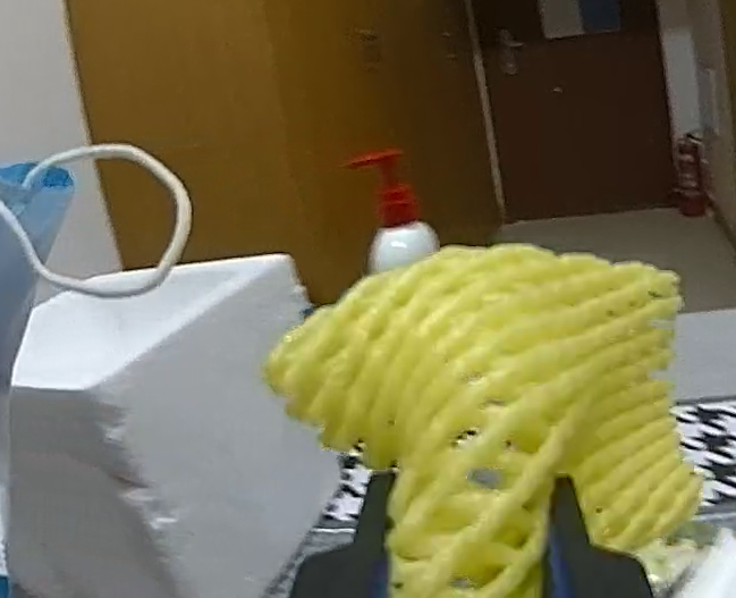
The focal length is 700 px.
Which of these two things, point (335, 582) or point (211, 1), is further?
point (211, 1)

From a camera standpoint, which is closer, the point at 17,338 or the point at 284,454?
the point at 17,338

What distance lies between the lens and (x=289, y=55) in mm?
1568

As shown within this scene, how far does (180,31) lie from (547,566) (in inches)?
65.62

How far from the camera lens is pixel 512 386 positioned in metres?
0.114

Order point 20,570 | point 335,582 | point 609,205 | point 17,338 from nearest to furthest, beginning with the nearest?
point 335,582 → point 17,338 → point 20,570 → point 609,205

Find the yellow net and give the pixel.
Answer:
(491, 386)

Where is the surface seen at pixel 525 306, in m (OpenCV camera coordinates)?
(0.029, 0.001, 0.127)

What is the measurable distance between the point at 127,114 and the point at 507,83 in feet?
8.631

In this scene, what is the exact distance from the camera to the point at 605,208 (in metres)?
3.835

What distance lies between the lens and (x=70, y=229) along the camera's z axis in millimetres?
1652

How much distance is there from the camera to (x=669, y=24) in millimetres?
3346

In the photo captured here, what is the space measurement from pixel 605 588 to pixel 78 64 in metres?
1.891

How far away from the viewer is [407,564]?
0.100 m

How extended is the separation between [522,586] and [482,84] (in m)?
3.968

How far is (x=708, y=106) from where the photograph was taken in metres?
3.069

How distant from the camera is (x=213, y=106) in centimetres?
158.4

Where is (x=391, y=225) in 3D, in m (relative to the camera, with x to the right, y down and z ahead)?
(0.016, -0.051, 0.480)
